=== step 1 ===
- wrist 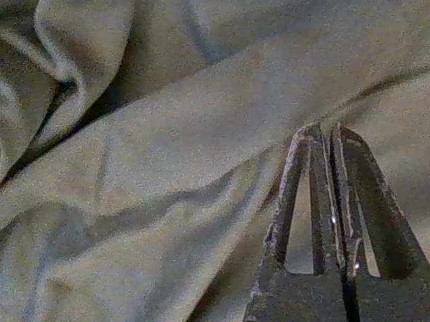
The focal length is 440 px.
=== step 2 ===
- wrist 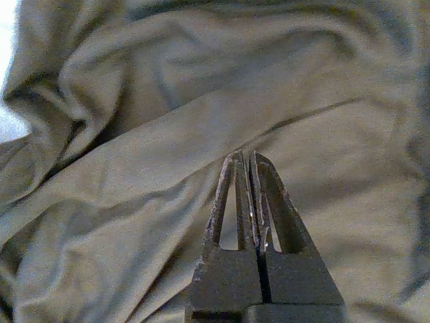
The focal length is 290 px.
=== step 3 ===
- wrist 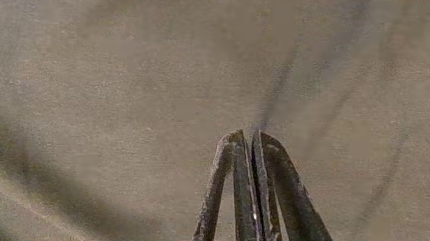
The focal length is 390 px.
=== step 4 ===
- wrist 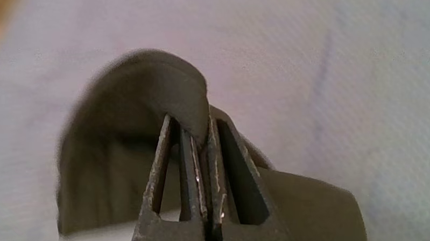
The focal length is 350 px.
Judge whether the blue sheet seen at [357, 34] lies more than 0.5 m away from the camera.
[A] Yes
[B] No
B
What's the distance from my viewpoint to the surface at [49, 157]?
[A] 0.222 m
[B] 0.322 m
B
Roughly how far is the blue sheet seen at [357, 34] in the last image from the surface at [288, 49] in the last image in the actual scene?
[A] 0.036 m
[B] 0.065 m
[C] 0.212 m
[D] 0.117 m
B
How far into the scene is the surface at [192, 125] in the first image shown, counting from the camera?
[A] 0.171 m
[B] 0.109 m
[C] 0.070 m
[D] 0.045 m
A
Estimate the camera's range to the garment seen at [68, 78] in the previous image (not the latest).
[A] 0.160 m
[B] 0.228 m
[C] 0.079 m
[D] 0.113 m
A
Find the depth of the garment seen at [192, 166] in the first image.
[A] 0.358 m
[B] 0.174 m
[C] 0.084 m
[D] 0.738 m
B
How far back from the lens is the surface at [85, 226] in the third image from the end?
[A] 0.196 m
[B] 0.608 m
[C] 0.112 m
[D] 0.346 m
A
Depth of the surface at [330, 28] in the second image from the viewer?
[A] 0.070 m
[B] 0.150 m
B
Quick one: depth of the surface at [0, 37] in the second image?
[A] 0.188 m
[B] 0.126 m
A
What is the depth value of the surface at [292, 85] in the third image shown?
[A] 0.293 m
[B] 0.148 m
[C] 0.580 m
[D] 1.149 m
B
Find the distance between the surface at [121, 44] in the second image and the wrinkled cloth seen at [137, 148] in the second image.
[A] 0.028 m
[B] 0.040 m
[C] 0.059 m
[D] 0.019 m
C
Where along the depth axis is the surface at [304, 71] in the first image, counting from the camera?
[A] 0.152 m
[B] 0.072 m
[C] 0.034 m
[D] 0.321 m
A
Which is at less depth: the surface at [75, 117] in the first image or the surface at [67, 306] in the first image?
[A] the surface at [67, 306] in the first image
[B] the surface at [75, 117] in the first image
B
